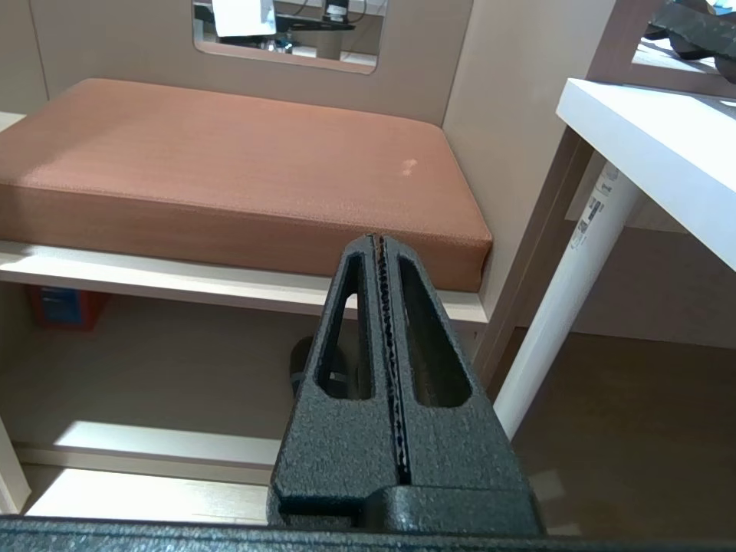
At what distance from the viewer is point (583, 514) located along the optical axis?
90.6 centimetres

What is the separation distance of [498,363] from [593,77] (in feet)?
1.20

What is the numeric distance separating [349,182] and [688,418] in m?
0.97

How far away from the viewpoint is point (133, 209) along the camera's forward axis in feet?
1.88

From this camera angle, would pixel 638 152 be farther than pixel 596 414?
No

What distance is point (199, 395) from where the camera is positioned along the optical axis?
0.87m

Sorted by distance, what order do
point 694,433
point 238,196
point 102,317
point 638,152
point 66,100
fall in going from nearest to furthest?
1. point 638,152
2. point 238,196
3. point 66,100
4. point 102,317
5. point 694,433

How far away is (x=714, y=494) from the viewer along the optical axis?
99.5cm

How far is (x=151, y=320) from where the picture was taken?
969mm

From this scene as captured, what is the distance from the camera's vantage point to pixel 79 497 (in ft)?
2.45

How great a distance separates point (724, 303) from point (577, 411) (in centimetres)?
56.0

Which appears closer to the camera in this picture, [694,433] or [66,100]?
[66,100]

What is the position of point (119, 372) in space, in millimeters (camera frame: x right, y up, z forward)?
(-455, -178, 867)

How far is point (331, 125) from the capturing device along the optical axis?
0.84 meters

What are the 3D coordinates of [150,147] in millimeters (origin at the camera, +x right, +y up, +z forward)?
(-301, 178, 661)

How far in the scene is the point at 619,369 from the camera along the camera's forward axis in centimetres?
120.5

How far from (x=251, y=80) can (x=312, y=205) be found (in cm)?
42.5

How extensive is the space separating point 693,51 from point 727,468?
0.92 meters

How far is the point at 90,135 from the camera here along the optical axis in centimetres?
66.2

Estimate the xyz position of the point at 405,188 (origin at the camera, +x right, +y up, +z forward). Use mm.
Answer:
(51, 120, 690)

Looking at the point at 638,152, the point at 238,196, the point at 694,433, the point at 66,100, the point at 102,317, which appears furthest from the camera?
the point at 694,433

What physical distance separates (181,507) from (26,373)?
1.213 ft

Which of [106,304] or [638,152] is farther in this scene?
[106,304]
